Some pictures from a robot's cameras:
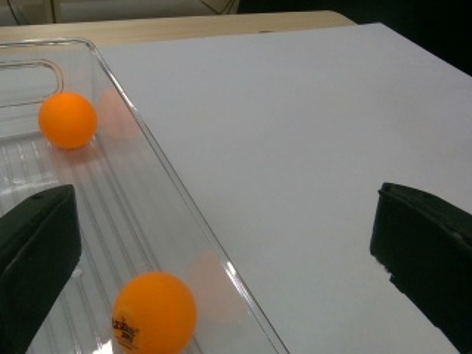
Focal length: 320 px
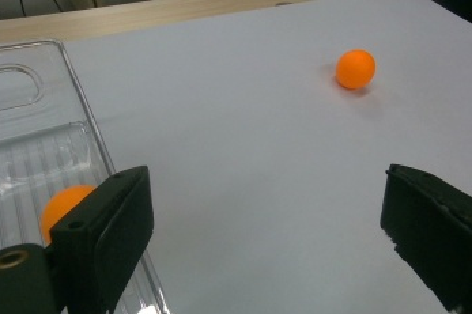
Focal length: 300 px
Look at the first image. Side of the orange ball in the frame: left.
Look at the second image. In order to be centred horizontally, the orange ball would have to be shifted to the left.
